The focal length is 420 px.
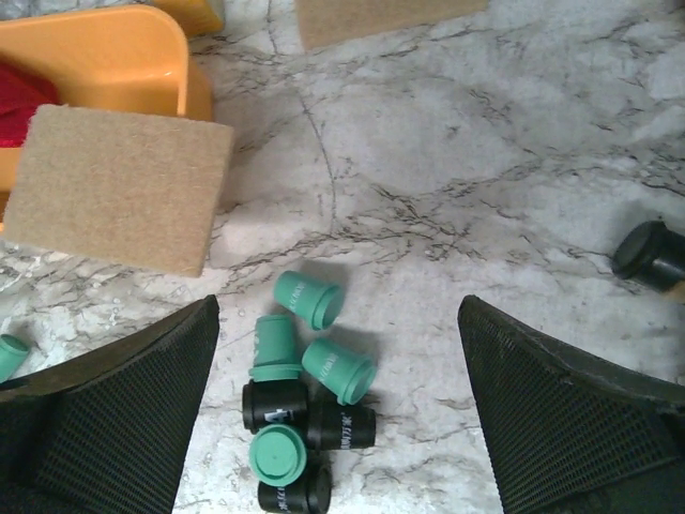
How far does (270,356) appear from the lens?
279 mm

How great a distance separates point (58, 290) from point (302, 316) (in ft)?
0.72

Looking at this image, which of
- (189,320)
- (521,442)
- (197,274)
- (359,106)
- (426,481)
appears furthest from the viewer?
(359,106)

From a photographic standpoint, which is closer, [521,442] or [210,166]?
[521,442]

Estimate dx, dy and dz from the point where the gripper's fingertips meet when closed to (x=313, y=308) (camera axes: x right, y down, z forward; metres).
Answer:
(-0.015, 0.015, 0.128)

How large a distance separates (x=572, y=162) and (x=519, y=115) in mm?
51

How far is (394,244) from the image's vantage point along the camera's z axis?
0.31 meters

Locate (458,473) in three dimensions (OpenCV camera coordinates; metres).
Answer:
(0.076, 0.143, 0.278)

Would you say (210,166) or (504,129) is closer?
(210,166)

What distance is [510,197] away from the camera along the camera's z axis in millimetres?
300

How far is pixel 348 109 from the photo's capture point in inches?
13.06

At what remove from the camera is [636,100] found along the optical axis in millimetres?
296

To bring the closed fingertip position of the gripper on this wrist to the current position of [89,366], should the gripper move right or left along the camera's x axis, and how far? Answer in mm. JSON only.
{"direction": "left", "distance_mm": 48}

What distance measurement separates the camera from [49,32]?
320 millimetres

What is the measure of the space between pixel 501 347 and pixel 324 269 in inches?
8.45

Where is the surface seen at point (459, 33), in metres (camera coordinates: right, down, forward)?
(0.090, -0.176, 0.326)

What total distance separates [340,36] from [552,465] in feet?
1.11

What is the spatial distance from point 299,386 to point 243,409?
0.04m

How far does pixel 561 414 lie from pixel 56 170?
0.32 meters

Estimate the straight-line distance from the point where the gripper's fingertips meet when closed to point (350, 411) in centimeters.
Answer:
14.8

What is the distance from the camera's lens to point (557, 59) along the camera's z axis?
0.31 m

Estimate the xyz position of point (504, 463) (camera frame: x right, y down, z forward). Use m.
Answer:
(0.041, 0.052, 0.107)

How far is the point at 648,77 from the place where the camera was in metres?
0.30

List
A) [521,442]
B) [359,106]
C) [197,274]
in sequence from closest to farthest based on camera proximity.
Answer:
1. [521,442]
2. [197,274]
3. [359,106]

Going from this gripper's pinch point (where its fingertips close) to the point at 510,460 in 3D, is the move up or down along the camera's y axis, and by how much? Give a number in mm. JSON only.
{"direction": "down", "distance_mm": 32}

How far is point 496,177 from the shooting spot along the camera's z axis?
0.30 metres

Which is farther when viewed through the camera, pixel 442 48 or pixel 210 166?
pixel 442 48
